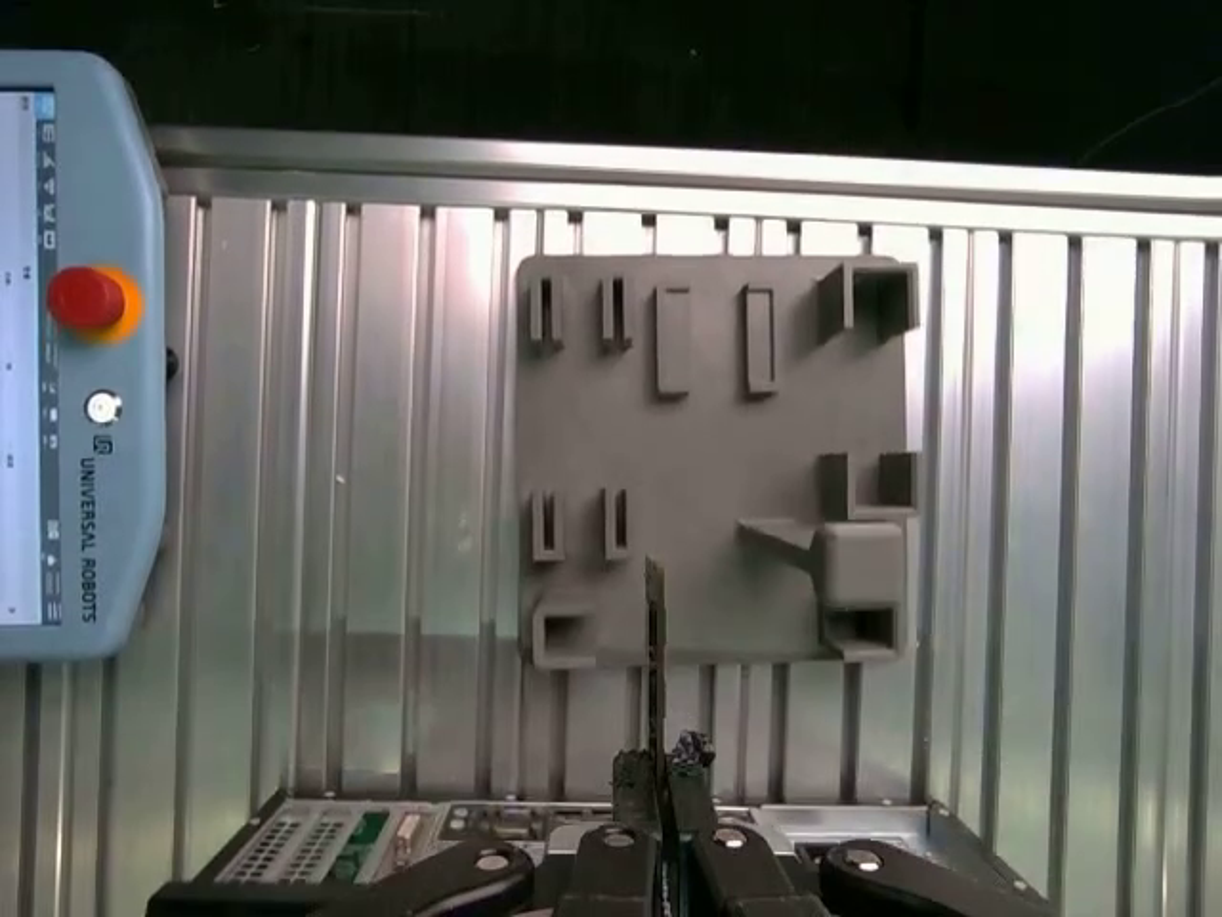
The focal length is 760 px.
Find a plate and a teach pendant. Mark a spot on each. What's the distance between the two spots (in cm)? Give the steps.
Plate: pixel (707, 459), depth ≈ 40.0 cm
Teach pendant: pixel (77, 365), depth ≈ 35.8 cm
Difference across the image ≈ 31.0 cm
Depth difference = 40.0 − 35.8 = 4.2 cm
Straight-line distance = √(difference across the image² + depth difference²) = √(31.0² + 4.2²) = 31.3 cm
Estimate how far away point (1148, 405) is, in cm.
41.6
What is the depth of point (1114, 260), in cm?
41.6
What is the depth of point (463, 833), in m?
0.354
